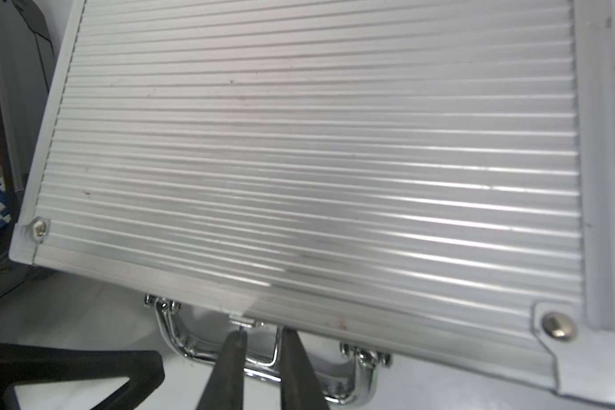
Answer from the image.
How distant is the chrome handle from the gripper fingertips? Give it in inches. The straight-line distance between the gripper tips and the chrome handle is 2.7in.
